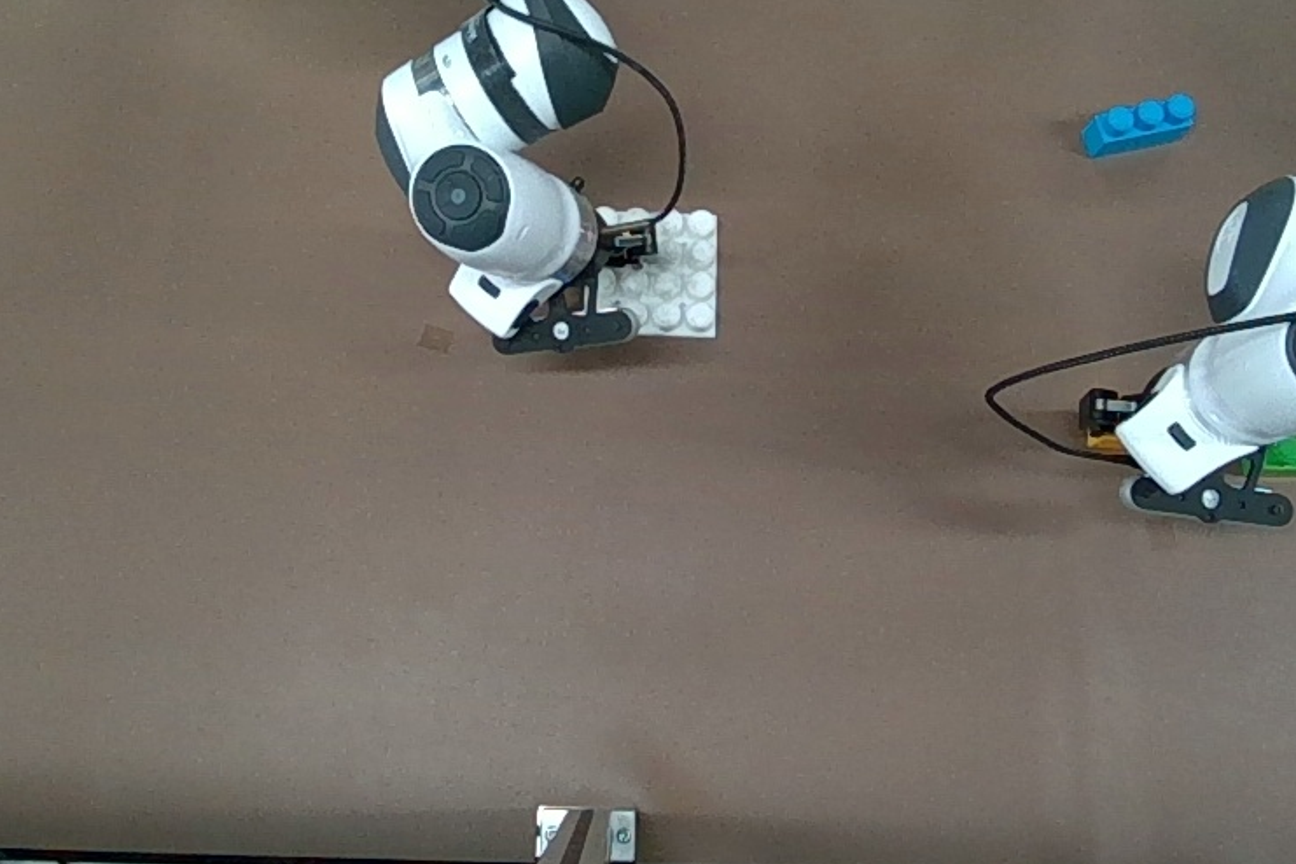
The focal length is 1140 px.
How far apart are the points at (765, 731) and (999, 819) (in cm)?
20.8
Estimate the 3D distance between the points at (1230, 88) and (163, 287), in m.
1.112
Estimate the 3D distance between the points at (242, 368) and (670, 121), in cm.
49.9
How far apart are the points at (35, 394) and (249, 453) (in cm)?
21.7
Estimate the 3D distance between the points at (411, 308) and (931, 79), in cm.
59.2
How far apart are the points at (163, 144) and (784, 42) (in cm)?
65.9
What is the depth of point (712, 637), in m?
1.021
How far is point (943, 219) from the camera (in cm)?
115.2
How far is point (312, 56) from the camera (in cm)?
121.3
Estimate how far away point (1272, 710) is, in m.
0.996
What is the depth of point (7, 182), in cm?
116.7
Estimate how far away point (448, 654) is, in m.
1.016
